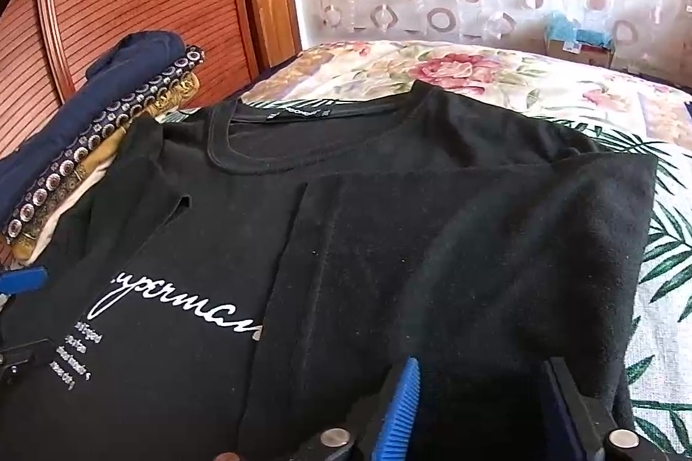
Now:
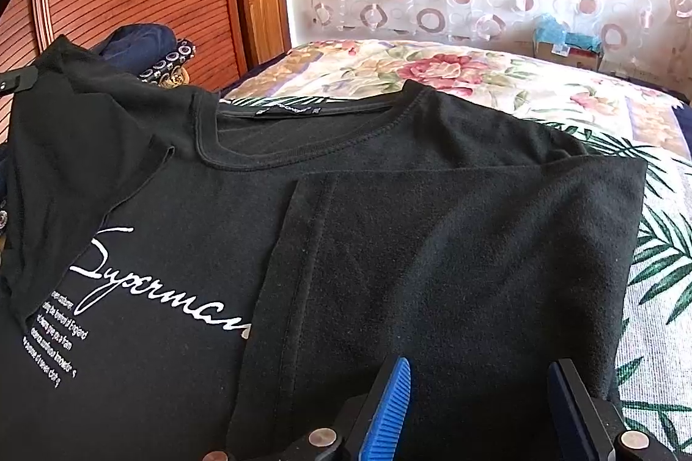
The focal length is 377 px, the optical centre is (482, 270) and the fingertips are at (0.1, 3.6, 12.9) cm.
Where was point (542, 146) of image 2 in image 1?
[552, 144]
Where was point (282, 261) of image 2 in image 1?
[292, 264]
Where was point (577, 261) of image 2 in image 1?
[587, 259]
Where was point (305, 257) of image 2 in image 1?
[315, 260]
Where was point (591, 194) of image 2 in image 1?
[601, 191]
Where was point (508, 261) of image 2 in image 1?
[517, 259]
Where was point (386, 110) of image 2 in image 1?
[394, 111]
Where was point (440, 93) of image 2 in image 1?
[449, 93]
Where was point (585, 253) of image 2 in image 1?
[594, 251]
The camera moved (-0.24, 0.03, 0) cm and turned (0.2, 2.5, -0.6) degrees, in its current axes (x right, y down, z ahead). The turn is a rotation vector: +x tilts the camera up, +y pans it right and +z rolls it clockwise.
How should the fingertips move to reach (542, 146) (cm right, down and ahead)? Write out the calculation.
In image 1: (552, 144)
Lens distortion: small
Corrected for the turn = (552, 144) rotated by (-0.2, -2.5, 0.6) degrees = (536, 147)
Disparity in x = 536 - 542 = -6 px, too small to triangulate
Estimated depth: about 20.1 cm
Right of the camera: about 3.4 cm
Down from the camera: about -7.0 cm
Offset = (right, down, depth) - fingertips = (3.4, -7.0, 20.1) - (0.1, 3.6, 12.9) = (3.3, -10.6, 7.2) cm
Would the fingertips close on that exact spot? no
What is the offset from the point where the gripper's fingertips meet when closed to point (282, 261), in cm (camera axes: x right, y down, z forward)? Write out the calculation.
In image 1: (292, 264)
Lens distortion: too large to triangulate
Estimated depth: about 14.0 cm
Right of the camera: about -8.3 cm
Down from the camera: about -0.4 cm
Offset = (right, down, depth) - fingertips = (-8.3, -0.4, 14.0) - (0.1, 3.6, 12.9) = (-8.4, -4.0, 1.1) cm
Would the fingertips close on that exact spot? no
